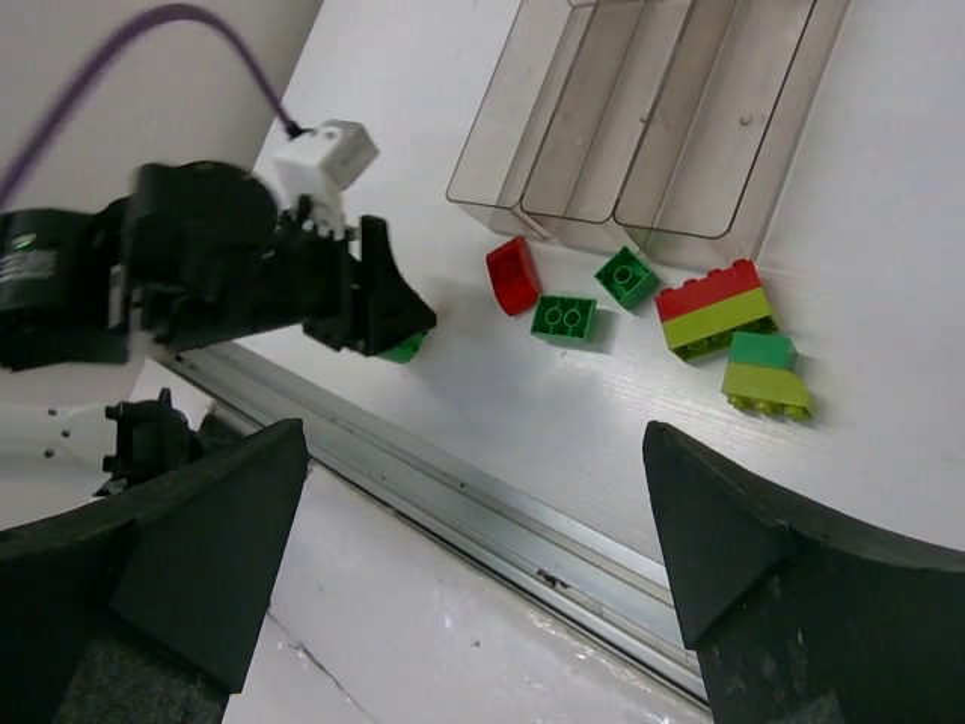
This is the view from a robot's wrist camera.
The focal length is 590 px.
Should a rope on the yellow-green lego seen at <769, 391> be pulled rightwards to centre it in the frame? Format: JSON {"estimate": "no"}
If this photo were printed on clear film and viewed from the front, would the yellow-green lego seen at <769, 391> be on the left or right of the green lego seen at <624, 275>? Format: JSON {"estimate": "right"}
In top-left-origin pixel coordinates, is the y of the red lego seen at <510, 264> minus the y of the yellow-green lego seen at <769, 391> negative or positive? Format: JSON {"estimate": "negative"}
